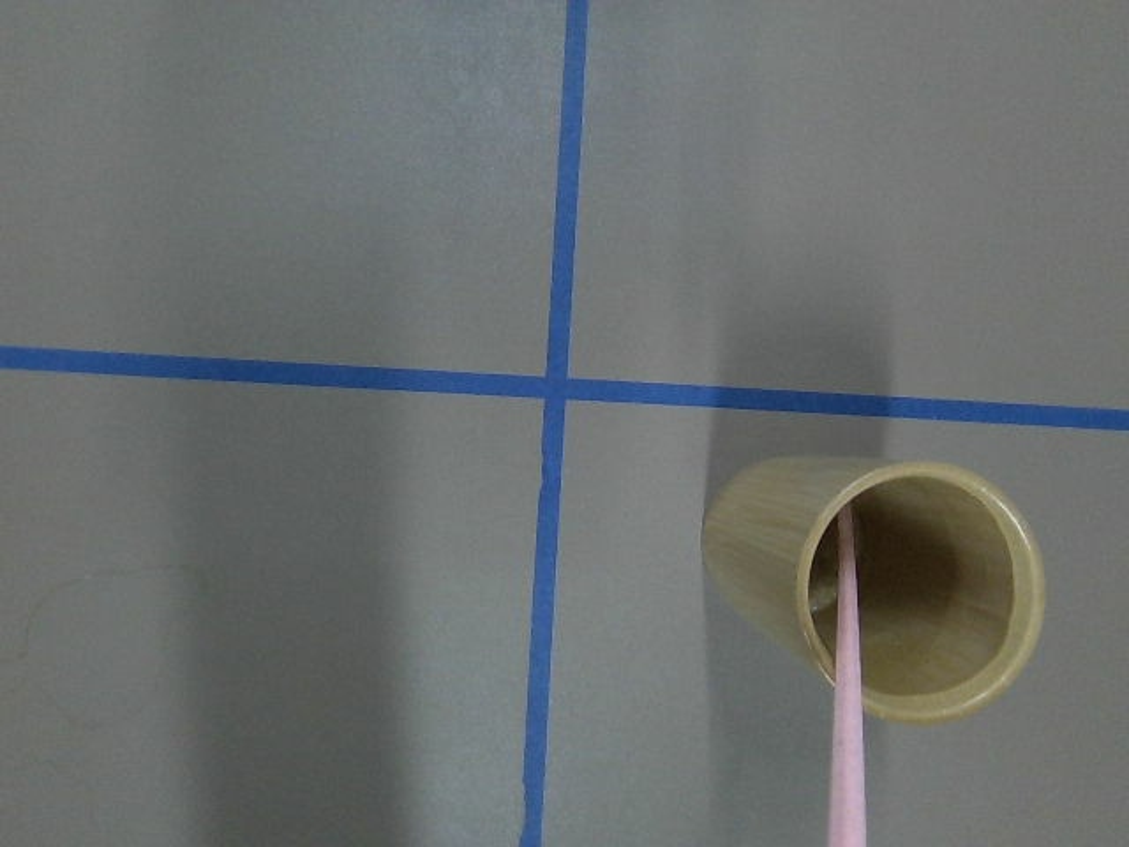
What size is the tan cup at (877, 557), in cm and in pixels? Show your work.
Actual size ~ 12.9 cm
Opposite edges: (757, 465), (1021, 668)
Apparent size = sqrt((1021 - 757)**2 + (668 - 465)**2) = 333 px
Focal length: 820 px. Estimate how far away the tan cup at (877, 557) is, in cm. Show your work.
Distance from the camera = focal length * actual size / apparent size = 820 * 12.9 / 333 = 31.8 cm
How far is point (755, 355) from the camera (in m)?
0.383
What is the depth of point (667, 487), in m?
0.380
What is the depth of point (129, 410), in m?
0.363
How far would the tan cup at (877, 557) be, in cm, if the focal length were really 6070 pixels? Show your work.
Distance from the camera = focal length * actual size / apparent size = 6070 * 12.9 / 333 = 235.1 cm
